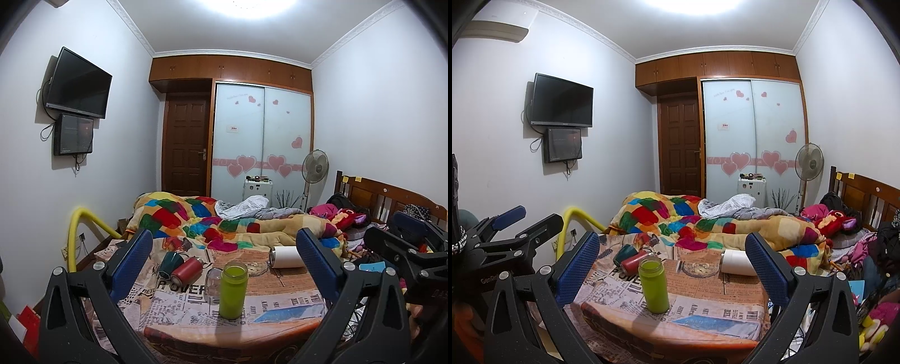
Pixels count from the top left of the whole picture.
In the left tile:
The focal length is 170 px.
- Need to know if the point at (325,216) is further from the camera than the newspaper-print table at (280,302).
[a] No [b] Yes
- [b]
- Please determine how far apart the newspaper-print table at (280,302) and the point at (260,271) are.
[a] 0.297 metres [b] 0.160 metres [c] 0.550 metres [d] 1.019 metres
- [b]
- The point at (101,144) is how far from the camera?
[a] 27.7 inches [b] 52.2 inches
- [b]
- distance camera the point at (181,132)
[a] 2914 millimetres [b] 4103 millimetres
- [a]
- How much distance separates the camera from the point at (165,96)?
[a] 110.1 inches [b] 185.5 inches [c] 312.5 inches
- [a]
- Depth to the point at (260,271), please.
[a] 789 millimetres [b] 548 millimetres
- [b]
